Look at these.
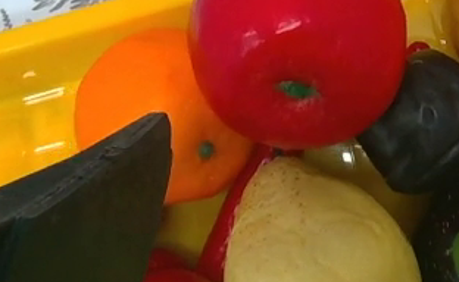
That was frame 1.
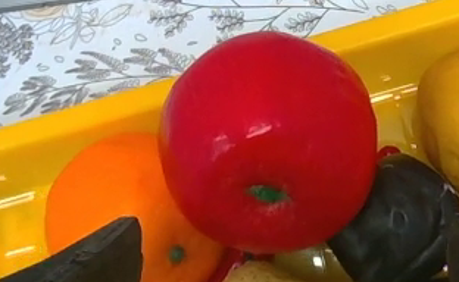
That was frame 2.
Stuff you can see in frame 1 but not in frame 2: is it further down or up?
Down
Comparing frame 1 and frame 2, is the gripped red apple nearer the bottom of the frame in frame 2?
Yes
